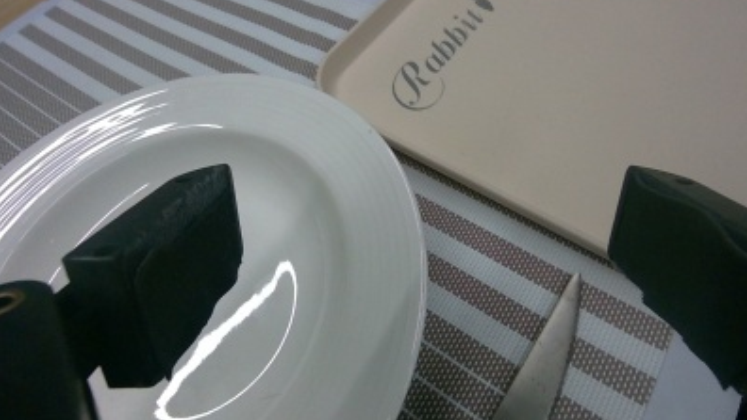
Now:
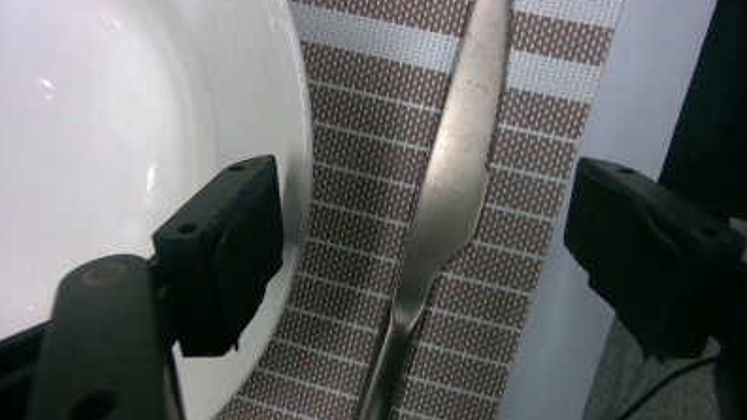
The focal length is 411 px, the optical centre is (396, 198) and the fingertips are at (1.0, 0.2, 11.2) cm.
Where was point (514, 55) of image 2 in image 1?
[571, 370]
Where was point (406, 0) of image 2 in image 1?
[496, 300]
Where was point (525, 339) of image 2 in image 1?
out of view
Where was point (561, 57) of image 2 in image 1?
[610, 386]
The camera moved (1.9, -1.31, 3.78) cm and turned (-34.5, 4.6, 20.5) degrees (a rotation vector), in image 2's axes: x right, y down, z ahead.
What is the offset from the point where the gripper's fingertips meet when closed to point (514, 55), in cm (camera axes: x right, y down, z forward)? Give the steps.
In image 1: (571, 370)
Lens distortion: small, but the parallax is too slight for a reliable depth
Depth ≈ 12.6 cm
Right of the camera = (x − centre x) × depth ÷ focal length = (514 − 396) × 12.6 ÷ 411 = 3.6 cm
Down from the camera = (y − centre y) × depth ÷ focal length = (55 − 198) × 12.6 ÷ 411 = -4.4 cm
From the fingertips = (right, down, depth) − fingertips = (3.6, -4.4, 12.6) − (1.0, 0.2, 11.2) = (2.6, -4.6, 1.4) cm
Between the fingers? no
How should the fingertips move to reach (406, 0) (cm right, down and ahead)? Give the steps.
In image 1: (496, 300)
Lens distortion: small
Without the rotation = (496, 300) rotated by (34.5, -4.6, -20.5) degrees = (450, 11)
Parallax in x = 450 − 406 = 44 px
Pixels from centre = 450 − 396 = 54 px
Depth = (focal length × move right − pixels from centre × move ahead) ÷ parallax = (411 × 1.9 − 54 × 3.78) ÷ 44 = (780.9 − 204.12) ÷ 44 = 576.78 ÷ 44 = 13.1 cm
Right of the camera = (x − centre x) × depth ÷ focal length = (406 − 396) × 13.1 ÷ 411 = 0.3 cm
Down from the camera = (y − centre y) × depth ÷ focal length = (0 − 198) × 13.1 ÷ 411 = -6.3 cm
From the fingertips = (right, down, depth) − fingertips = (0.3, -6.3, 13.1) − (1.0, 0.2, 11.2) = (-0.7, -6.5, 1.9) cm
Between the fingers? no
